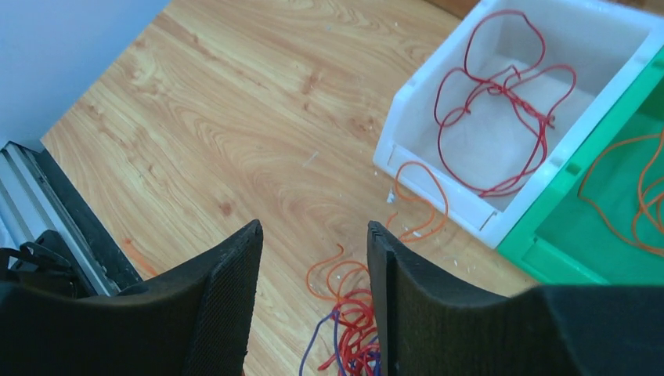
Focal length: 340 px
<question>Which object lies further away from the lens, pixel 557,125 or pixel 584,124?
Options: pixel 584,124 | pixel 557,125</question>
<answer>pixel 557,125</answer>
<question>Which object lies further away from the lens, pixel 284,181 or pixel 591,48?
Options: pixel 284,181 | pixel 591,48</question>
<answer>pixel 284,181</answer>
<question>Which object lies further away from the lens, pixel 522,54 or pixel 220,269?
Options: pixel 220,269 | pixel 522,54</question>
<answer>pixel 522,54</answer>
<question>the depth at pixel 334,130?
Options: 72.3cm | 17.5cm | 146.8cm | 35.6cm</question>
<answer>35.6cm</answer>
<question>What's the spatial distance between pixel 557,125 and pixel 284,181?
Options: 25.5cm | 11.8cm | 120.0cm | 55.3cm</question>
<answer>25.5cm</answer>
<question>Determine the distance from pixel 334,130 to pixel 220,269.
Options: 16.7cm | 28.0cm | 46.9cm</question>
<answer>28.0cm</answer>
